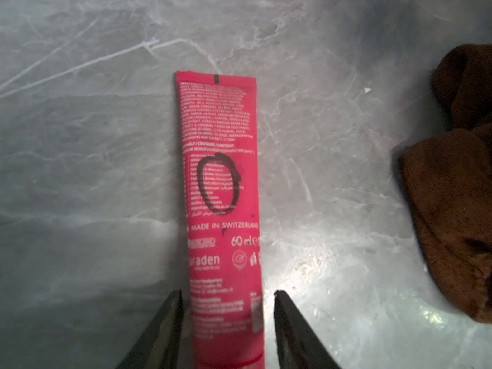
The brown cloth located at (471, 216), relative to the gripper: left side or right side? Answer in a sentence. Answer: Measured against the claw, the brown cloth located at (471, 216) lies right.
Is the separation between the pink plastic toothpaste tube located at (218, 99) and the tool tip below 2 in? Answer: No
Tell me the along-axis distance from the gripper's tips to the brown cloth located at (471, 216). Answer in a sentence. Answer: The axial distance from the jaws to the brown cloth located at (471, 216) is 1.2 in.
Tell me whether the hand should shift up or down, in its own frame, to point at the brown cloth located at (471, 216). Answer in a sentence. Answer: In the tool frame, pointing straight at the brown cloth located at (471, 216) requires the gripper to move up.
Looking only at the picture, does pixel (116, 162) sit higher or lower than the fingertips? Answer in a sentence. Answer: In the picture, pixel (116, 162) appears higher than the fingertips.
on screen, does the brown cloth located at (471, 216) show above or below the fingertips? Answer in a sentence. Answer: In the shot, the brown cloth located at (471, 216) is above the fingertips.
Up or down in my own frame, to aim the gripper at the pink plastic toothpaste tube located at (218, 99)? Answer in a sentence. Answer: In the gripper's own frame, the vertical direction toward the pink plastic toothpaste tube located at (218, 99) is up.
